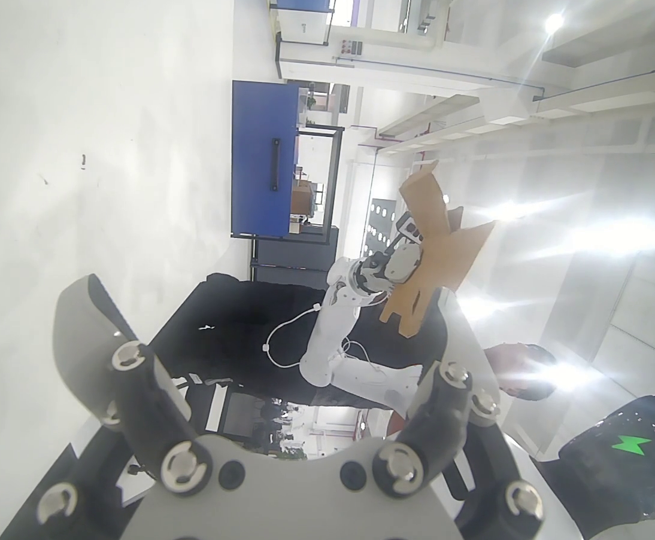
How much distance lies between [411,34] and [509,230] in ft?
12.920

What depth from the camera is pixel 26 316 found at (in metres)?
0.153

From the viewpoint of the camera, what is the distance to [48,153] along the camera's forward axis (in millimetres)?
165

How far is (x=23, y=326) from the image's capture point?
0.493 feet

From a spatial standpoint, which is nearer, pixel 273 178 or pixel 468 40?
pixel 273 178

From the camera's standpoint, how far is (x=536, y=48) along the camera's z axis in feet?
14.956

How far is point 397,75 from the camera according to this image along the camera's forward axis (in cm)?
533.5

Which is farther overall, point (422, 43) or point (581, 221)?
point (422, 43)

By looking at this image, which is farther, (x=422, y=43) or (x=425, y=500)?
(x=422, y=43)

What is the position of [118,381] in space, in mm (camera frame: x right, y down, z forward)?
(-53, 29, 66)

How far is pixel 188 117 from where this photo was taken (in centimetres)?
40.0

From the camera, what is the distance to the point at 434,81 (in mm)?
5352

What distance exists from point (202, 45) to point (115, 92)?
0.905 feet

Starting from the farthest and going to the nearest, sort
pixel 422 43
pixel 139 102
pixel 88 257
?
1. pixel 422 43
2. pixel 139 102
3. pixel 88 257

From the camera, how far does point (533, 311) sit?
5030 mm

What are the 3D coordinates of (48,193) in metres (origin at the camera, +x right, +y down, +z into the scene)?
(-0.186, -0.052, 0.167)

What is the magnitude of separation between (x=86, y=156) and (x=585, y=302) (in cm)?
594.5

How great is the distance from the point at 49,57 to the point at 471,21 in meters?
7.118

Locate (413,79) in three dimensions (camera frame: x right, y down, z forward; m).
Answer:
(1.568, -3.474, 5.368)

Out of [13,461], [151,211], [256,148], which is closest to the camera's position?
[13,461]

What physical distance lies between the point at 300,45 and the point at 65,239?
6.648 metres

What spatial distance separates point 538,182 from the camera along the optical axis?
520.1 centimetres

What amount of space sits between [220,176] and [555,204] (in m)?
5.939
